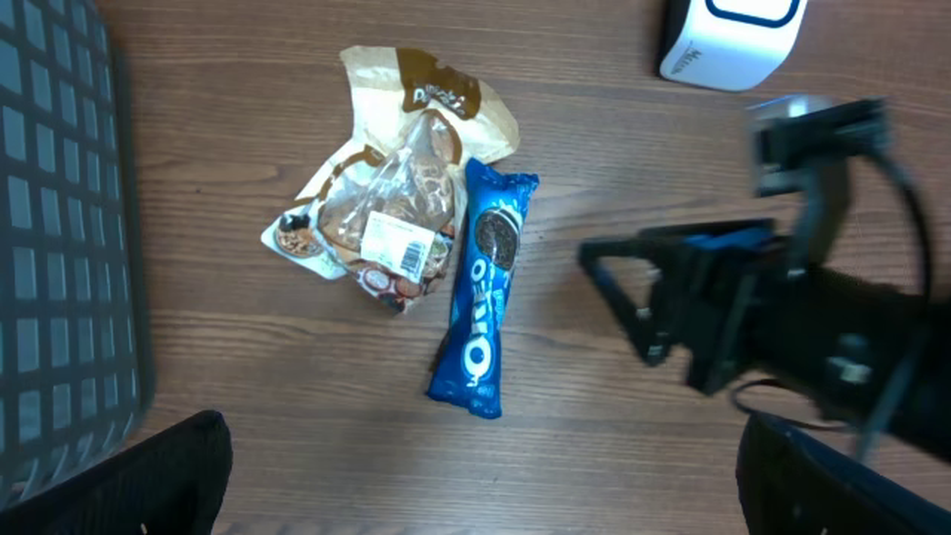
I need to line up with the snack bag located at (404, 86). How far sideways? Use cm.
left by 5.7
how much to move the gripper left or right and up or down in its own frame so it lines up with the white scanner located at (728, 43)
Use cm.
right by 19.5 and up by 6.5
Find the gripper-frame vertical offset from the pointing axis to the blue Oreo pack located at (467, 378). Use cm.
down by 16.0
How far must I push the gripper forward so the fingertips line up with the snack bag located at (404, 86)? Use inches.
13.0
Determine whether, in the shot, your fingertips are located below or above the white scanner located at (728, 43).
below
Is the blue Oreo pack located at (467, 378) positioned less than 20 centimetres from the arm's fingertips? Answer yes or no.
no
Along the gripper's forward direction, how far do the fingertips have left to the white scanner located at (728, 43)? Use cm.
34.1
